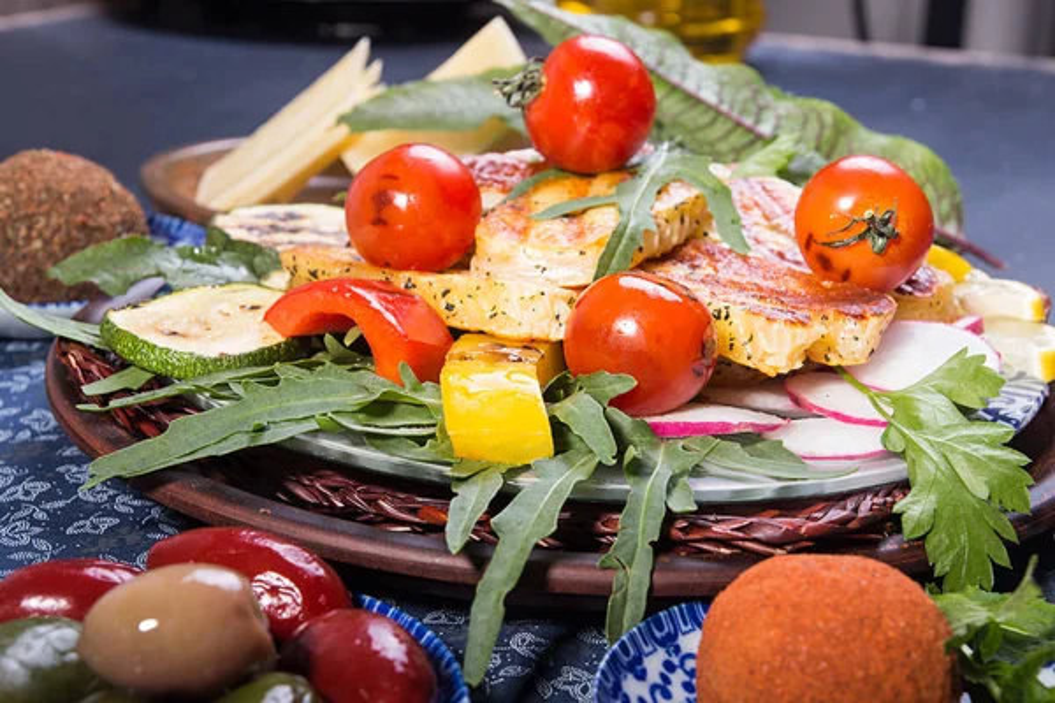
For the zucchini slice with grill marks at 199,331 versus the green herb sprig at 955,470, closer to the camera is the green herb sprig.
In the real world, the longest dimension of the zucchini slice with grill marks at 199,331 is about 2.1 in.
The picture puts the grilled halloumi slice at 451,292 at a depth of 21.6 in.
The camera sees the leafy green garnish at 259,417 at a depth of 19.4 in.
